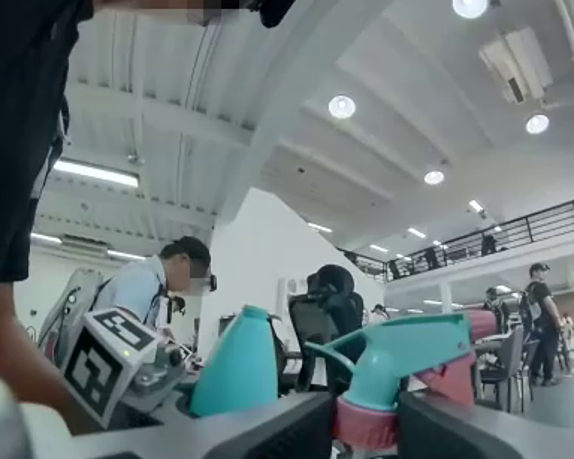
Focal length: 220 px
### Estimate depth: the bottle at (235,364).
approx. 0.2 m

### how about the spot at pixel (362,112), is it farther than 8 m from the camera
Yes or no?
no

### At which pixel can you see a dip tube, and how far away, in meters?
not in frame

